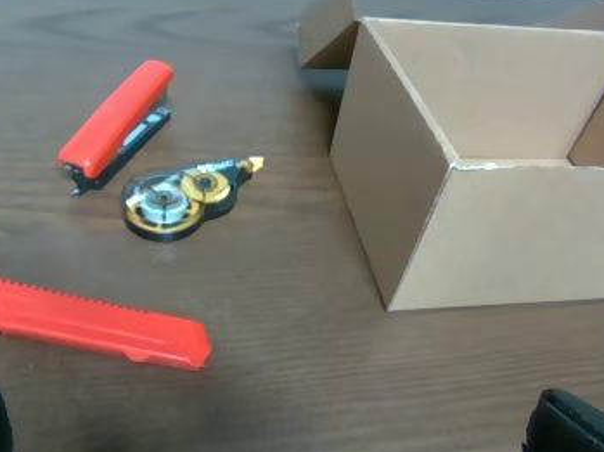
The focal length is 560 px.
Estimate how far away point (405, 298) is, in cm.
28.9
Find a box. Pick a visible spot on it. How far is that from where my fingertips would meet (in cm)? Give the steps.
Where the fingertips would meet: at (258, 420), depth ~ 9.5 cm
Box: at (558, 175), depth ~ 23.8 cm
Forward = object depth - fingertip depth = 23.8 - 9.5 = 14.3 cm
Right of the fingertips ~ 12.6 cm
Down from the fingertips ~ -5.3 cm
Total distance = sqrt(forward**2 + right**2 + down**2) = sqrt(14.3**2 + 12.6**2 + (-5.3)**2) = 19.8 cm
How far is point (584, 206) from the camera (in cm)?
25.4
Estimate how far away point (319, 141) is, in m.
0.40
